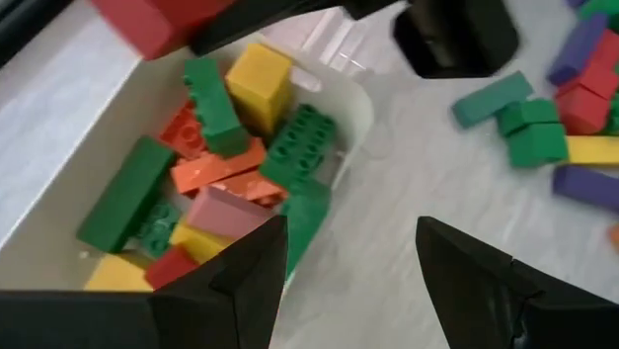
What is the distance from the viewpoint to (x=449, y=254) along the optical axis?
80 millimetres

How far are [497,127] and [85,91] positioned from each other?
1.180 ft

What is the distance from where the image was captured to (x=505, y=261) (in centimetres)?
7.0

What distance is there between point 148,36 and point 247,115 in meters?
0.14

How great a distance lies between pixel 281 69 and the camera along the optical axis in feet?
0.64

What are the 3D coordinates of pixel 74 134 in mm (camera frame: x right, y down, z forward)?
(-187, -31, 254)

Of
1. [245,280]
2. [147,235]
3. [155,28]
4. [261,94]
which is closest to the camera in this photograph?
[245,280]

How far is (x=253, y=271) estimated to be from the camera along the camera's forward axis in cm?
7.1

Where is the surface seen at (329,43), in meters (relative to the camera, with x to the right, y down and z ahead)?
(0.018, -0.120, 0.295)

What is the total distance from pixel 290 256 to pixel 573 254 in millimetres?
257

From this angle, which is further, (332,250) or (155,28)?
(332,250)

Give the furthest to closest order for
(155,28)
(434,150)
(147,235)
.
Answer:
1. (434,150)
2. (147,235)
3. (155,28)

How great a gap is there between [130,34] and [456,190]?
26.0cm

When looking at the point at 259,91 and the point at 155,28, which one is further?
the point at 259,91

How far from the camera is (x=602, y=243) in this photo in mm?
274

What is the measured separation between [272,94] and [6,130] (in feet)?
0.73

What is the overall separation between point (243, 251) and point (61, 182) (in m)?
0.15

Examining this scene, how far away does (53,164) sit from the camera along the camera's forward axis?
24.8 cm

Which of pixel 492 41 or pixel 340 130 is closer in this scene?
pixel 492 41

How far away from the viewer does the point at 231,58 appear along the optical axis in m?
0.22

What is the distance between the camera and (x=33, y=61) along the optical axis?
0.869 feet

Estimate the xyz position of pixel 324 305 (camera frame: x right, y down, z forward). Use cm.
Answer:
(1.1, 10.0, 24.2)

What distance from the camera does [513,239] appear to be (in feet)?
0.88
